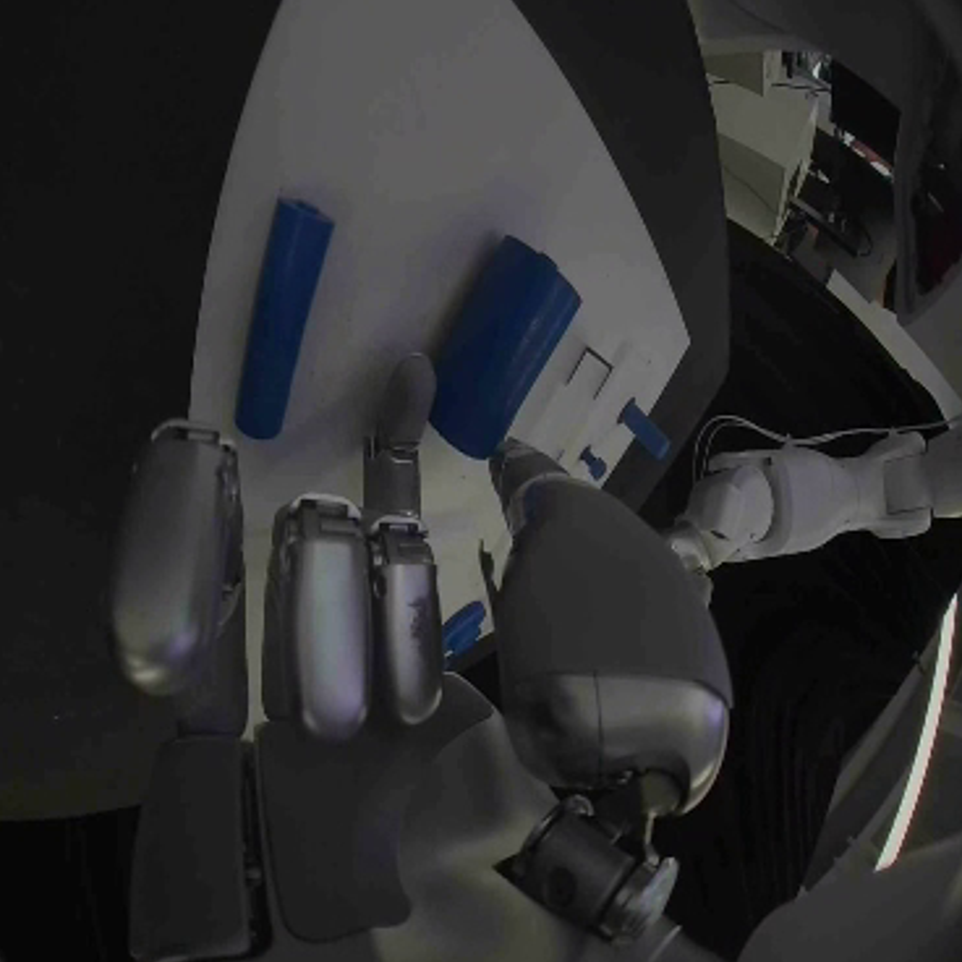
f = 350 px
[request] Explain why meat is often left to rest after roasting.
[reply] Resting lets the juices settle back through the meat, so less is lost when it is cut.
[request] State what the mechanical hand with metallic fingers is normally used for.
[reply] Grasping and handling objects
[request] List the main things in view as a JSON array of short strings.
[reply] ["robot hand", "thin blue cylindrical piece", "wide blue piece", "small blue parts", "pale work surface", "light-coloured robotic arm", "cables"]
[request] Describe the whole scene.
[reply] A metallic robot hand reaches over a pale work surface in a dimly lit room. Two larger blue pieces and a few small blue parts lie on the surface. A light-coloured robotic arm and some cluttered furniture are visible to the right.
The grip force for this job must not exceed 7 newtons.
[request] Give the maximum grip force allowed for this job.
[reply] 7 newtons
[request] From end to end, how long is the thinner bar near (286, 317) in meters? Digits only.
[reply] 0.049
